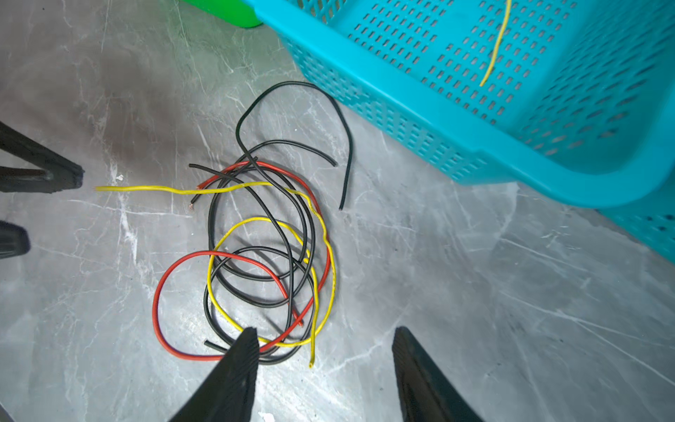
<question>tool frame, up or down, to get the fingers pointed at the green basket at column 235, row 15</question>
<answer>up</answer>
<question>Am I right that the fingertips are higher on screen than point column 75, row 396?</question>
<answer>yes</answer>
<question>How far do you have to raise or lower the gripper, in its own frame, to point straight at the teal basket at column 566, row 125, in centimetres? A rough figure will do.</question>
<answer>6 centimetres up</answer>
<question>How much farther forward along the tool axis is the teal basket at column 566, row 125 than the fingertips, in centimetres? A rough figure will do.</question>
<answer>9 centimetres</answer>
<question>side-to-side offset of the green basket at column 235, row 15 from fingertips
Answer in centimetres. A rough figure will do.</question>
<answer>10 centimetres to the left</answer>
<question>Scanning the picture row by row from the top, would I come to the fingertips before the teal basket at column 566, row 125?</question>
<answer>no</answer>
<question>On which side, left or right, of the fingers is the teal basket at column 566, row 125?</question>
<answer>right</answer>
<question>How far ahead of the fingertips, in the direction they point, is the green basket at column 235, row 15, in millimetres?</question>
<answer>244 millimetres</answer>
